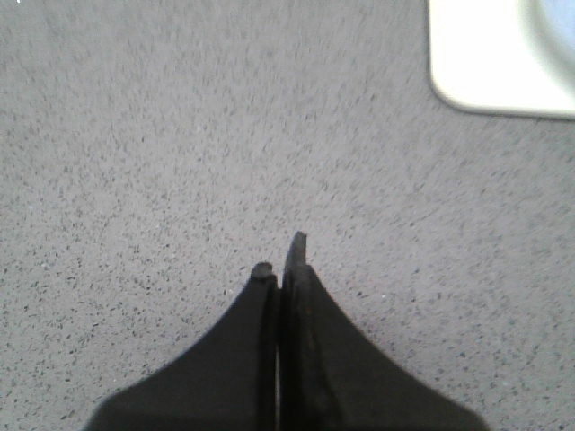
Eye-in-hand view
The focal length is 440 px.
Tell me how far into the scene the point at (544, 212) sits, measured from the camera. Give it in metres. No need to be exact. 0.30 metres
checking depth order, the point at (101, 138) or the point at (69, 333) nearer the camera? the point at (69, 333)
What is the direct line distance between the point at (451, 125) and the point at (101, 138) in metres? No need to be exact. 0.27 metres
Distance of the point at (258, 357) from the lens in metres? No need to be exact. 0.07 metres
Looking at this photo, what's the depth of the point at (85, 83) in metres? No need to be exact. 0.38 metres
Checking: how far is the point at (544, 212) from the point at (85, 83) in metres? No need to be exact. 0.37 metres
What's the distance to the point at (451, 125) from the camera position in metres? No need to be exact. 0.34 metres
how far away is the point at (69, 333) from the point at (247, 191)
Give it in metres. No need to be exact. 0.14 metres
